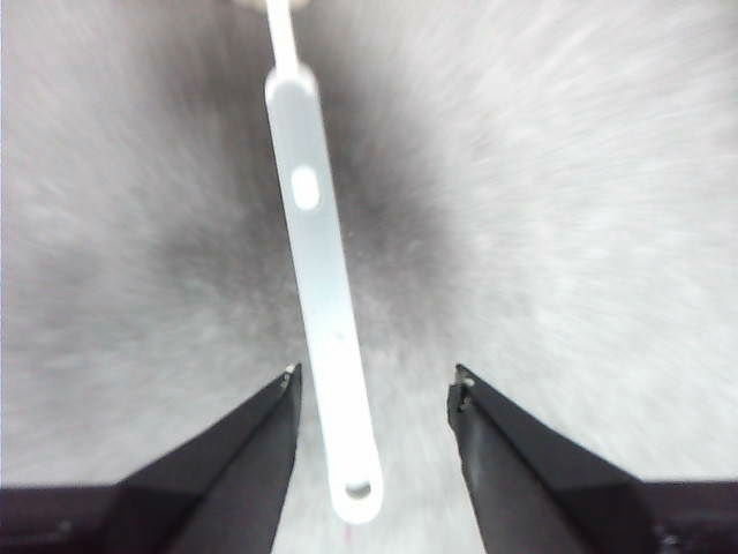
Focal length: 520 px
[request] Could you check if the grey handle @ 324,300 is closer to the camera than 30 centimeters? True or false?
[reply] True.
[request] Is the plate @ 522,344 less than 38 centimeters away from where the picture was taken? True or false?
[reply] The camera can't see the plate from here.
